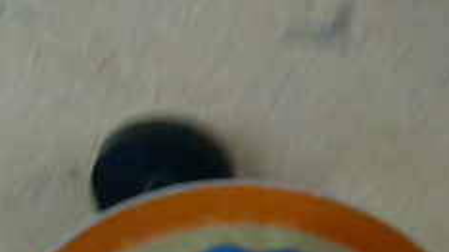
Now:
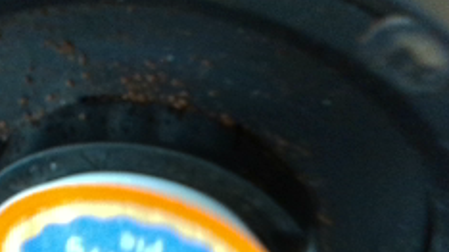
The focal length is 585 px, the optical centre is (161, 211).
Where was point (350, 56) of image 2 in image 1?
out of view
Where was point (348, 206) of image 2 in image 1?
out of view
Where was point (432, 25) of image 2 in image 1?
out of view
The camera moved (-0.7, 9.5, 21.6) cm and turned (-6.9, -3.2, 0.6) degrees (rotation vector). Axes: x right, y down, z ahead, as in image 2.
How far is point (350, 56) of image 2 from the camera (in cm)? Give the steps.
Match in image 1: out of view, so can't triangulate
Depth ≈ 6.6 cm
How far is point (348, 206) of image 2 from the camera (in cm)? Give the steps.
Match in image 1: out of view, so can't triangulate
Depth ≈ 9.6 cm
